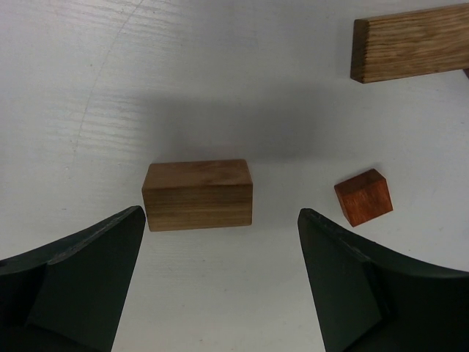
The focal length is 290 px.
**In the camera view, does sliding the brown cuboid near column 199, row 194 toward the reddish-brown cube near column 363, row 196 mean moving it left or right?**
right

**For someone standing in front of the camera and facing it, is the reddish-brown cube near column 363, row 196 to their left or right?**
left

